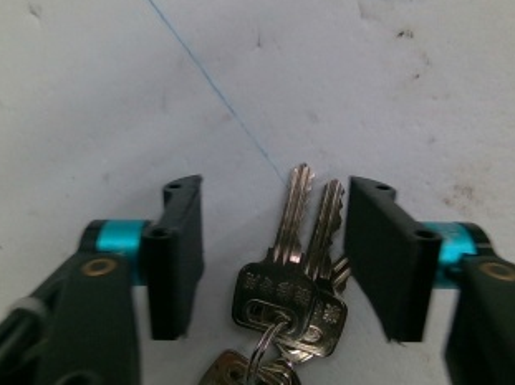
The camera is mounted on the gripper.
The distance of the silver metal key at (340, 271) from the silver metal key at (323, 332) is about 2 cm.
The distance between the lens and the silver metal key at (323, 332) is 11 cm.
